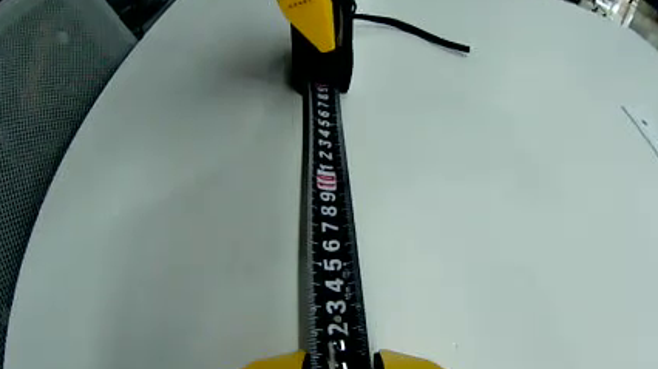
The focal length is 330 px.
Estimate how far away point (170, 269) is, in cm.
15.3
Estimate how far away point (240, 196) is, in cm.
18.2
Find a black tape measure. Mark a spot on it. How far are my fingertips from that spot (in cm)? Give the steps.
Where the fingertips would meet: at (356, 348), depth ≈ 12.5 cm
Black tape measure: at (329, 264), depth ≈ 14.1 cm
Ahead = object depth - fingertip depth = 14.1 - 12.5 = 1.6 cm
Right of the fingertips ≈ -1.2 cm
Down from the fingertips ≈ -3.3 cm
Straight-line distance = √(ahead² + right² + down²) = √(1.6² + (-1.2)² + (-3.3)²) = 3.9 cm
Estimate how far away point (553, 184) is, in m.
0.201
